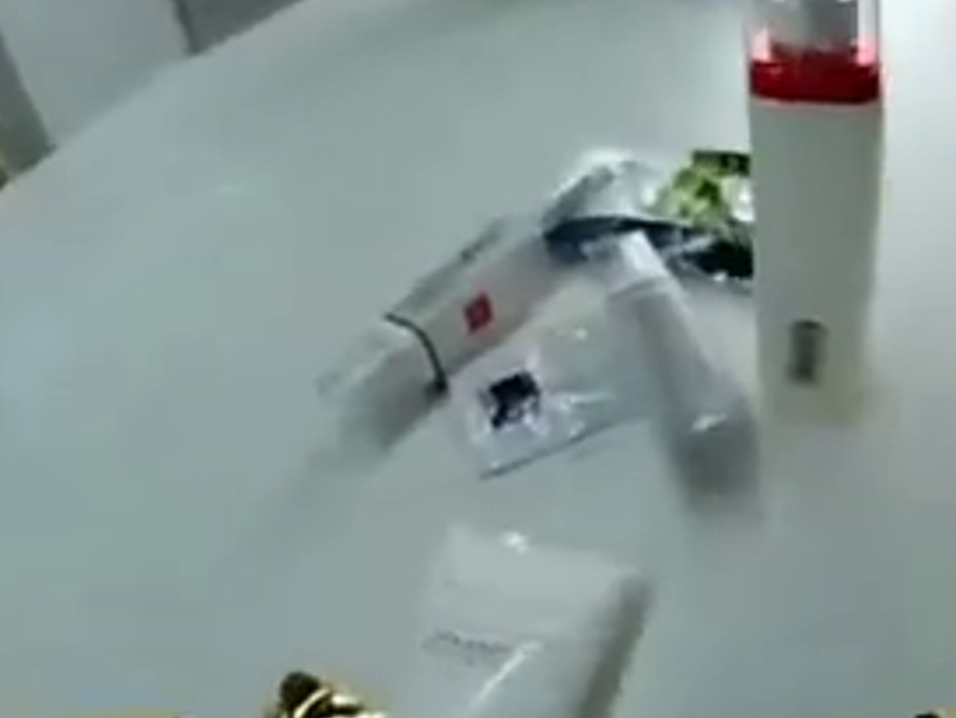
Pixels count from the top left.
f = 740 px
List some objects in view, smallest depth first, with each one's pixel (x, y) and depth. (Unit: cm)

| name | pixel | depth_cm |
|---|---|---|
| clear plastic packet | [555, 387] | 29.1 |
| green packet | [709, 190] | 36.4 |

